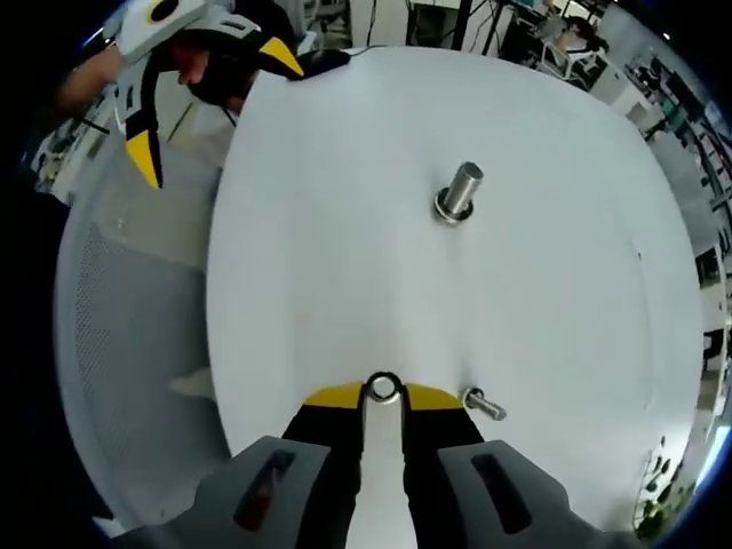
- Determine whether the point at (469, 219) or the small upright bolt at (483, 403) is closer to the camera.
- The small upright bolt at (483, 403)
- What depth does the camera see the point at (353, 257) at?
- Roughly 20.7 centimetres
- Give me the range from the camera to the point at (434, 134).
- Roughly 24.3 centimetres
